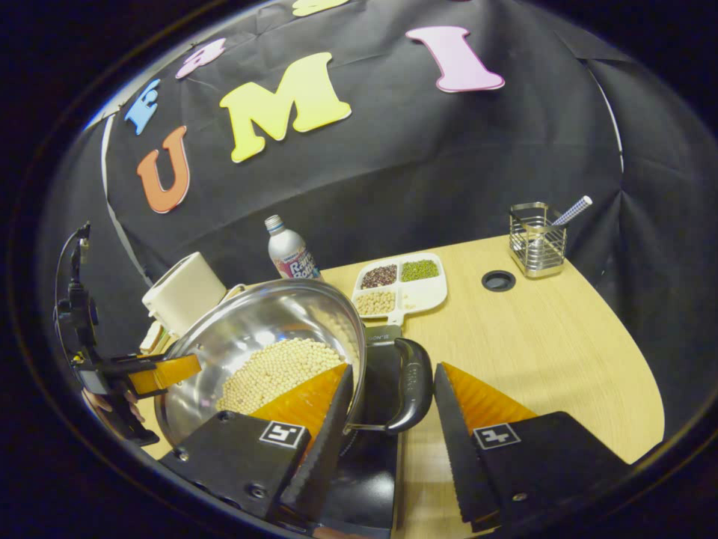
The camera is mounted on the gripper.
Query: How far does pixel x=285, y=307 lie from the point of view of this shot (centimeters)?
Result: 25.9 centimeters or so.
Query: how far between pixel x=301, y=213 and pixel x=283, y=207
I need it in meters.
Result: It's about 0.057 meters.
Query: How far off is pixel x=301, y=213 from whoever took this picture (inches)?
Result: 24.7 inches or so.
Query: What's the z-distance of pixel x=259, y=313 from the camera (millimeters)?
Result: I'd say 269 millimeters.
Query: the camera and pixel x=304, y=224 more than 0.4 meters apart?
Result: Yes
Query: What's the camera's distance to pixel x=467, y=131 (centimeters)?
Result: Maybe 42.1 centimeters.
